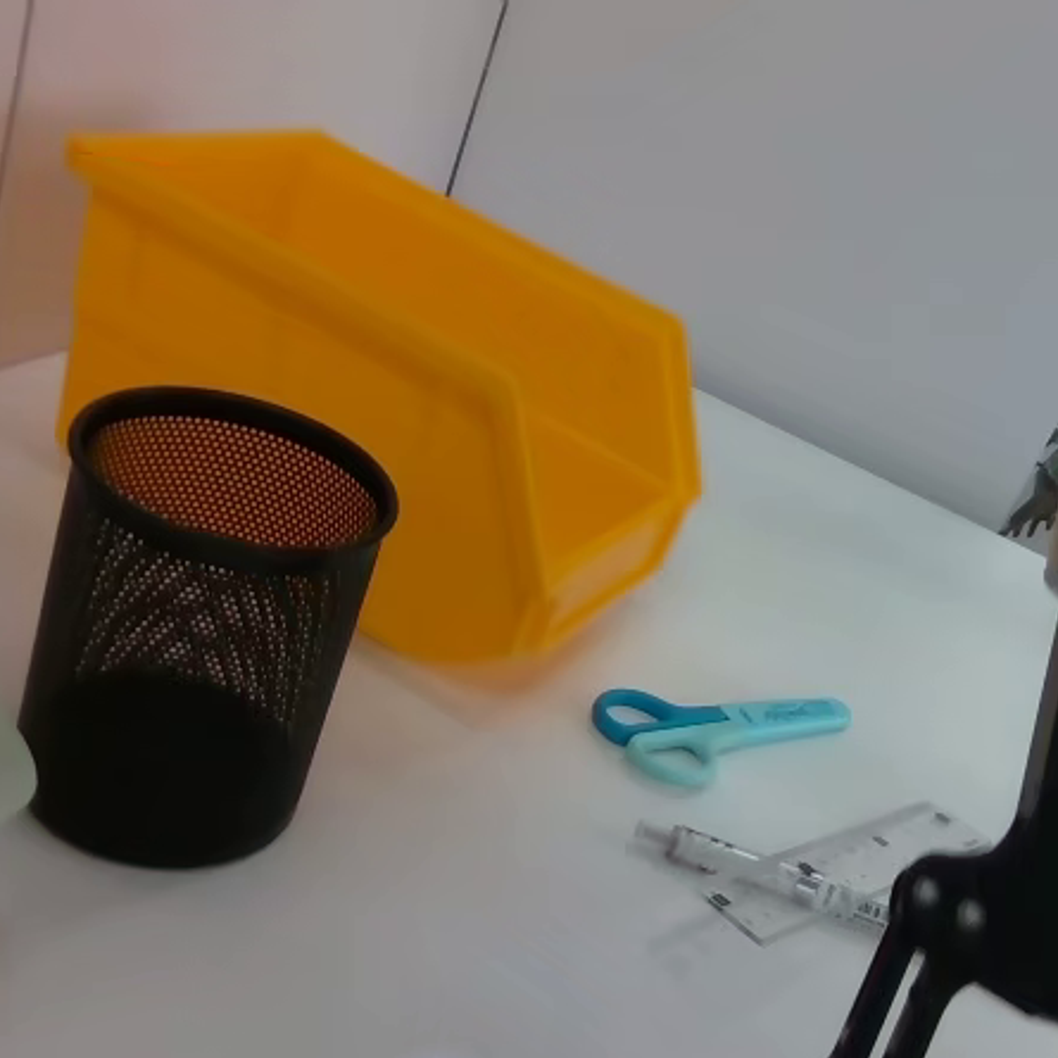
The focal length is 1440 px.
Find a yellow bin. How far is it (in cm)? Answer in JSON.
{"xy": [274, 267], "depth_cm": 47.2}
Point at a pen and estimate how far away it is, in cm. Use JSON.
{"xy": [797, 880], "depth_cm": 47.1}
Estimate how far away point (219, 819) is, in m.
0.39
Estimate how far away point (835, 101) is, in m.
0.84
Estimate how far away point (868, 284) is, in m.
0.87
